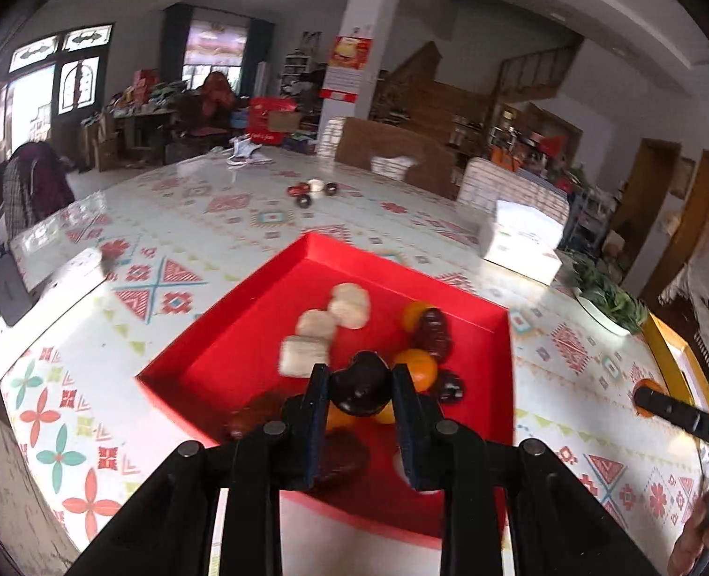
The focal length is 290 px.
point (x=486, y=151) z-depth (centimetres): 227.5
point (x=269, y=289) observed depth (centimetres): 26.8
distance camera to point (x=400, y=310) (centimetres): 28.4
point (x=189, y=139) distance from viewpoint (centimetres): 248.6
